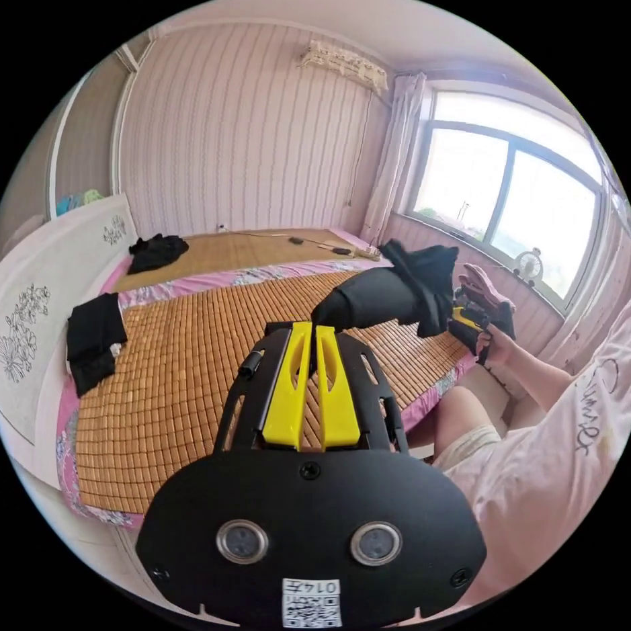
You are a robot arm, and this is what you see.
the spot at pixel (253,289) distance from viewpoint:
36.2 inches.
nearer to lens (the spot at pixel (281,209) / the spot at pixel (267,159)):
The spot at pixel (267,159).
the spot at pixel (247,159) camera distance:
53.1 inches.
